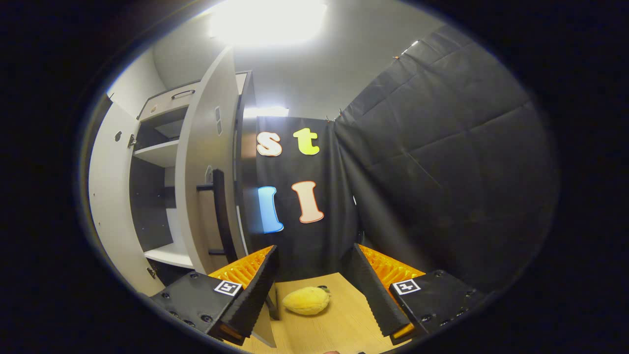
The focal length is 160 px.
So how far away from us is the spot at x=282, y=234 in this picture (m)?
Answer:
0.906
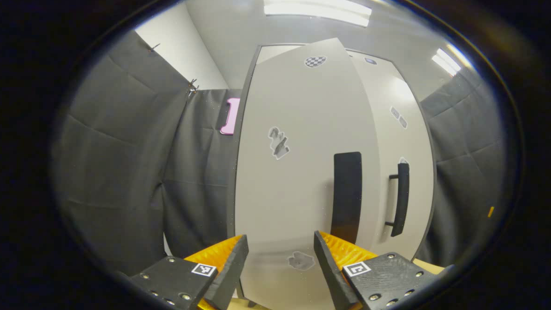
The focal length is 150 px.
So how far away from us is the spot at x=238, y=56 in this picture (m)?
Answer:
1.934
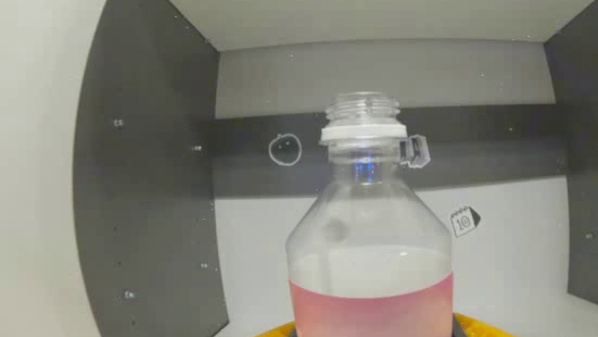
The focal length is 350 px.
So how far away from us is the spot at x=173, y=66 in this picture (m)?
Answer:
0.356
